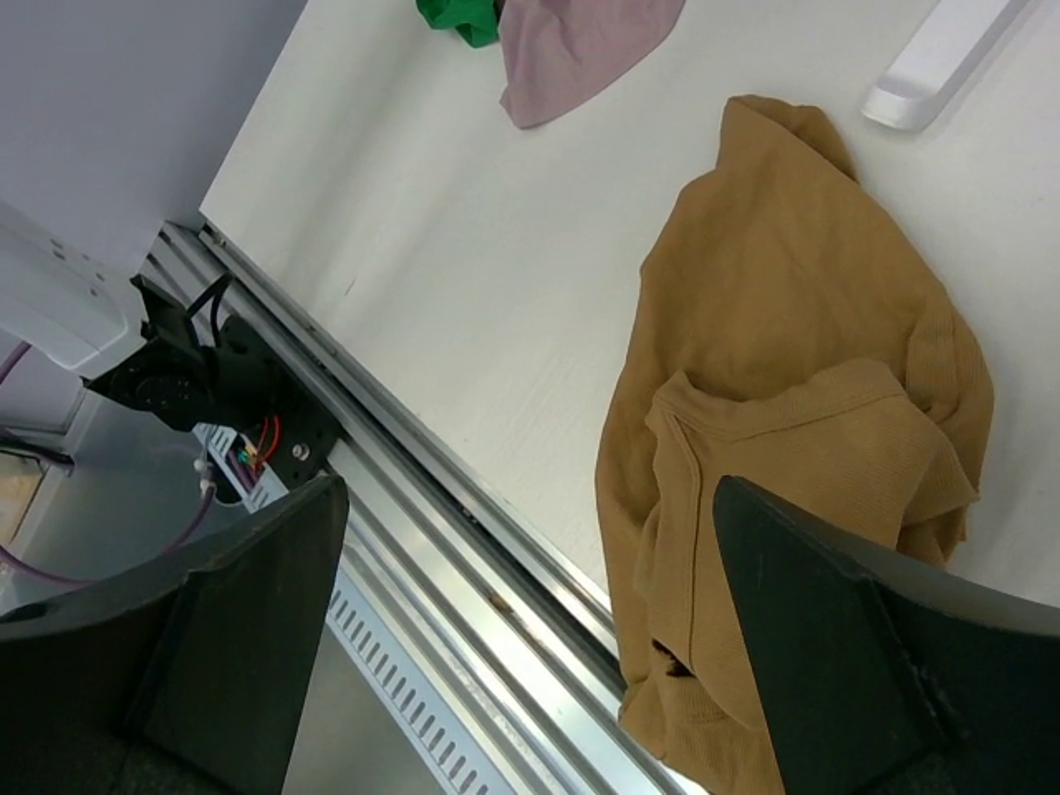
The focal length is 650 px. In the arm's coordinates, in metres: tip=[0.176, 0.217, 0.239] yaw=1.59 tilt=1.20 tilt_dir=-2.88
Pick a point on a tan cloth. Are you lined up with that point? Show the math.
Tan cloth: at (878, 418)
Where the gripper would land if lowered straight down: (765, 536)
Gap right in the image ≈ 0.065 m
Gap up in the image ≈ 0.039 m
Image right, in the arm's axes = (cos(yaw), sin(yaw)) = (cos(1.59), sin(1.59)) = (-0.019, 1.000)
Image up, in the arm's axes = (-sin(yaw), cos(yaw)) = (-1.000, -0.019)
Move = gap right × image right + gap up × image up = 0.065 × (-0.019, 1.000) + 0.039 × (-1.000, -0.019) = (-0.040, 0.064) m
New position = tip + move = (0.176, 0.217) + (-0.040, 0.064) = (0.136, 0.281) m
Distance to move = √((-0.040)² + 0.064²) = 0.075 m
Lined up (within 0.02 m)? 0.075 ≥ 0.02, so no
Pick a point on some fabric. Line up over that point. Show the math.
Fabric: at (565, 48)
Where the gripper would land if lowered straight down: (765, 536)
Gap right in the image ≈ -0.097 m
Gap up in the image ≈ 0.337 m
Image right, in the arm's axes = (cos(yaw), sin(yaw)) = (cos(1.59), sin(1.59)) = (-0.019, 1.000)
Image up, in the arm's axes = (-sin(yaw), cos(yaw)) = (-1.000, -0.019)
Move = gap right × image right + gap up × image up = -0.097 × (-0.019, 1.000) + 0.337 × (-1.000, -0.019) = (-0.335, -0.103) m
New position = tip + move = (0.176, 0.217) + (-0.335, -0.103) = (-0.159, 0.114) m
Distance to move = √((-0.335)² + (-0.103)²) = 0.350 m
Lined up to begin with (within 0.02 m)? 0.350 ≥ 0.02, so no
